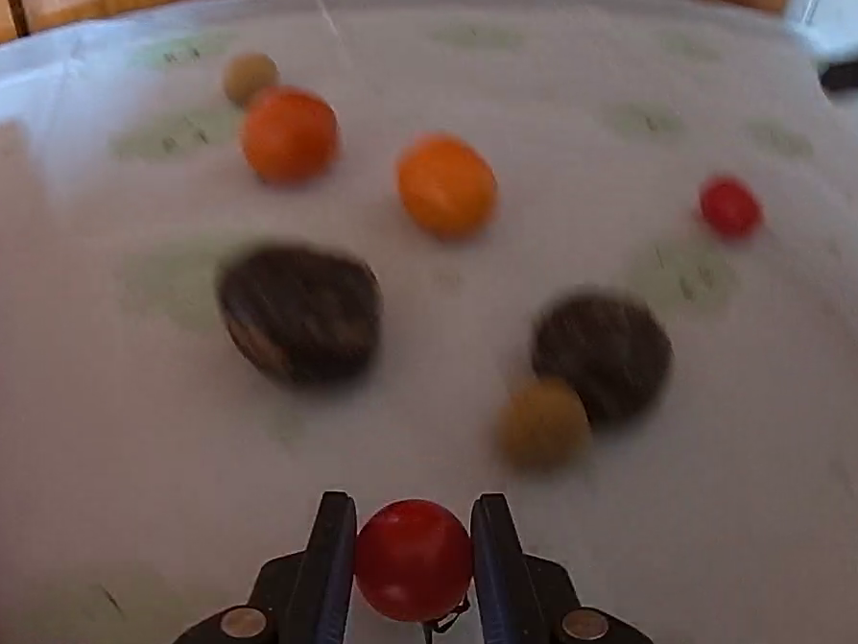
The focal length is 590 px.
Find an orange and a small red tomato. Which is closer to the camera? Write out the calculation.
Orange: at (443, 180), depth ≈ 19.7 cm
Small red tomato: at (731, 206), depth ≈ 22.2 cm
Depths: 19.7 < 22.2
Closer to the camera: orange
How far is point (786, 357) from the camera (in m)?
0.195
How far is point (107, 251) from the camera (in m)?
0.197
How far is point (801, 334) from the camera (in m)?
0.203
